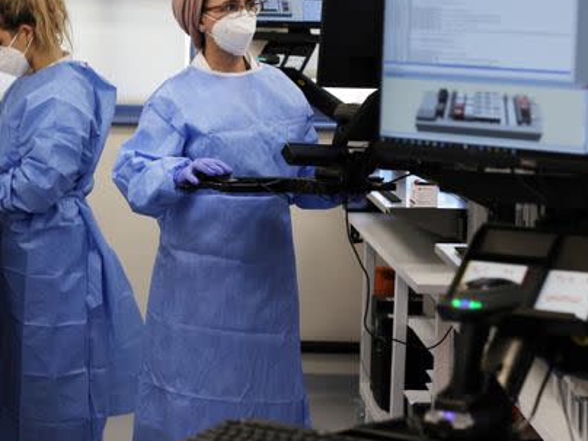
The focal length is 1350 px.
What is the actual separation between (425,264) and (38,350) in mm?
1076

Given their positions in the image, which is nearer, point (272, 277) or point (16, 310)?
point (272, 277)

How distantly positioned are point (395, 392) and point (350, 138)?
1.63 m

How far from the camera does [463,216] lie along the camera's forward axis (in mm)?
3560

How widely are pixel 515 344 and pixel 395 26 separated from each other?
2.59 ft

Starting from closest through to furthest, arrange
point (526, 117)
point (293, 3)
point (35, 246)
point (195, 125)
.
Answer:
point (526, 117) < point (195, 125) < point (35, 246) < point (293, 3)

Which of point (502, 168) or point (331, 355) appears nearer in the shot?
point (502, 168)

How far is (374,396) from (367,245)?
48 centimetres

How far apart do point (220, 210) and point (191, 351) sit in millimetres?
323

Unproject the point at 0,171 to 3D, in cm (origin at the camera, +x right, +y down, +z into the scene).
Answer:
(-81, -14, 370)

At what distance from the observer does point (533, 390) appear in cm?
222

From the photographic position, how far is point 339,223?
546cm

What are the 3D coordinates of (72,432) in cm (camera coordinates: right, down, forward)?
(-60, 57, 363)

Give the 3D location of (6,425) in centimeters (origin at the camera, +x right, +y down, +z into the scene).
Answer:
(-78, 56, 367)

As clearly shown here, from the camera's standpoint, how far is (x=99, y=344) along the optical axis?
3.74 meters

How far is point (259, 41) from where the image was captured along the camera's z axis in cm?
519

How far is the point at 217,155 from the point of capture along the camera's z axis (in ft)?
9.77

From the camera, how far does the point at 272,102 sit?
10.1 feet

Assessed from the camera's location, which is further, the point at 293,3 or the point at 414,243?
the point at 293,3

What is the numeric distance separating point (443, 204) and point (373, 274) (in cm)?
55

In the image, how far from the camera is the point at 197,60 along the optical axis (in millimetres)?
3097

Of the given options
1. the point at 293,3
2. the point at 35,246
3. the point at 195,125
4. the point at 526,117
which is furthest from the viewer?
the point at 293,3

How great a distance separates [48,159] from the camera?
349 cm
